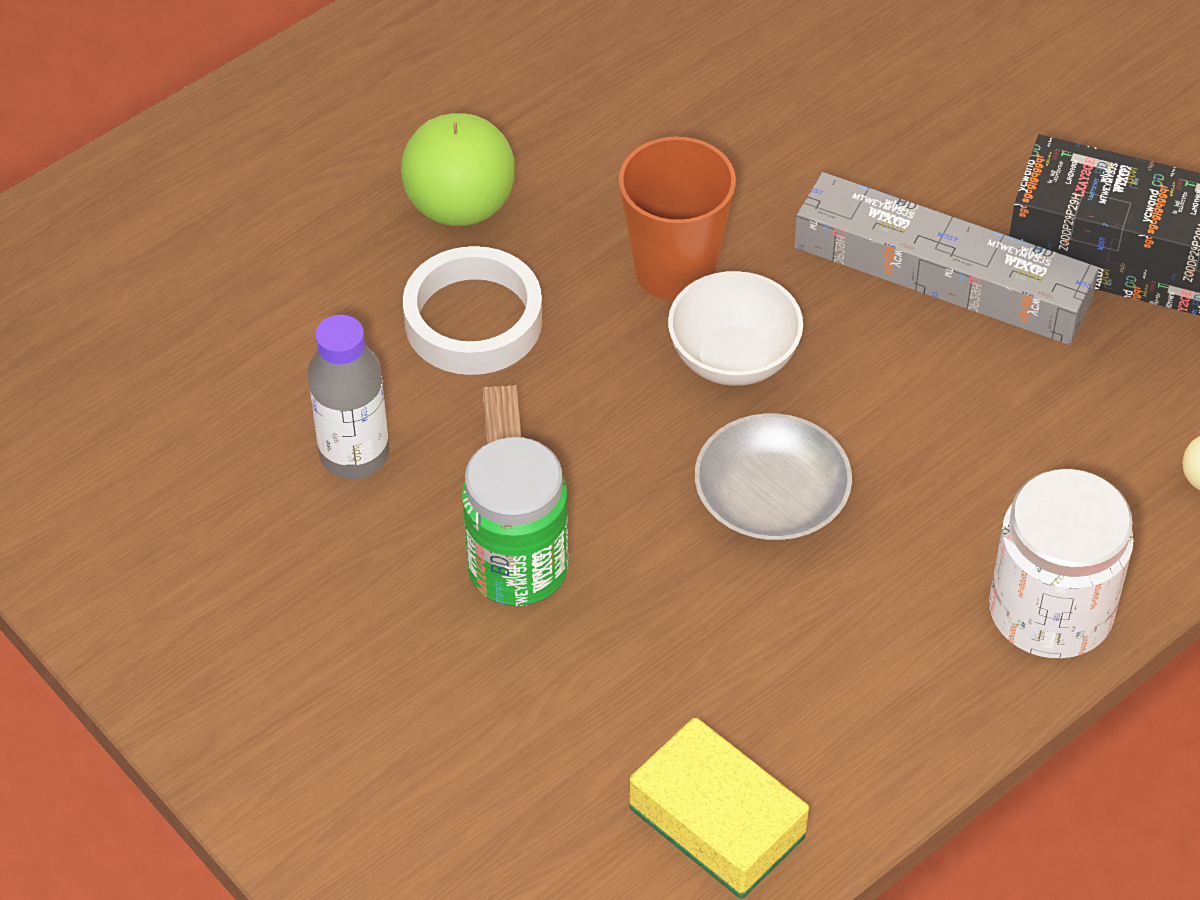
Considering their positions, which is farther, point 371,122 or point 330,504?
point 371,122

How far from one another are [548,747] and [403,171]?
0.456 m

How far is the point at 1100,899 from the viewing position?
2.707m

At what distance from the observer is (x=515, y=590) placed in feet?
5.832

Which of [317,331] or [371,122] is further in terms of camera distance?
[371,122]

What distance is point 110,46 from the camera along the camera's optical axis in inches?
134.35

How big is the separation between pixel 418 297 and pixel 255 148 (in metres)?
0.202

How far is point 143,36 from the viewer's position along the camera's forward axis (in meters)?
3.423

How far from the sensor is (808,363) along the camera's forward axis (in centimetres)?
191.9

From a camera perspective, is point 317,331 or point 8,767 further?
point 8,767

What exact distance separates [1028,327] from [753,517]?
0.828 ft

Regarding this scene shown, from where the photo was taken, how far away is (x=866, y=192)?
6.444ft

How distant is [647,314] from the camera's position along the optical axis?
1.946 m

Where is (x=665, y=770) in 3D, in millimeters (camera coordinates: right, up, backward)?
(39, -192, -1682)

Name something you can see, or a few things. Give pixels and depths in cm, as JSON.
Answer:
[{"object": "sponge", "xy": [718, 807], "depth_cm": 166.7}]

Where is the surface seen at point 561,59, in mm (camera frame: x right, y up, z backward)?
(-29, 291, -2095)

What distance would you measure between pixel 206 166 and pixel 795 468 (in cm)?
49.8

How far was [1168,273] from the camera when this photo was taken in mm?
1920
